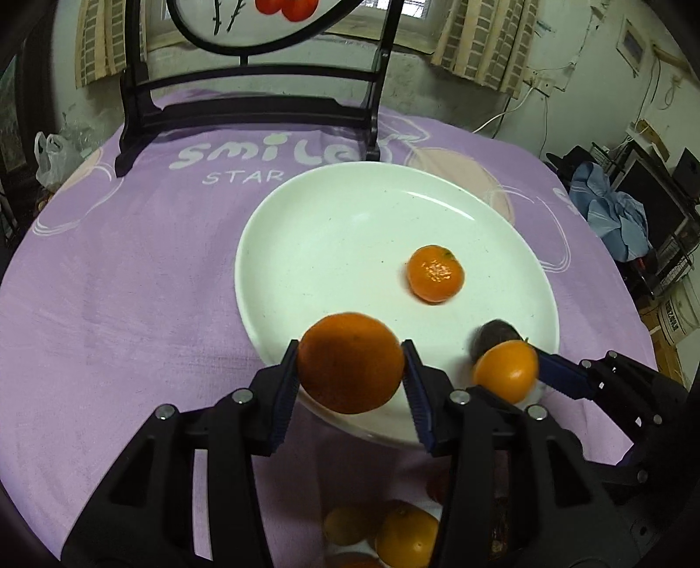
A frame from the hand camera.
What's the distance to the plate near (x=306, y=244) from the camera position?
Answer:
Approx. 207 mm
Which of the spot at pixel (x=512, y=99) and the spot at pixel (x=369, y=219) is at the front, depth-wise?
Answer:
The spot at pixel (x=369, y=219)
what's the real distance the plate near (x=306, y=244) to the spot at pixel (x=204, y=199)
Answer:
Approx. 115 mm
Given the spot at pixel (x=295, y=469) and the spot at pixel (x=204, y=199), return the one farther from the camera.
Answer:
The spot at pixel (x=204, y=199)
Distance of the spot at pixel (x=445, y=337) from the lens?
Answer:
Approx. 181 mm
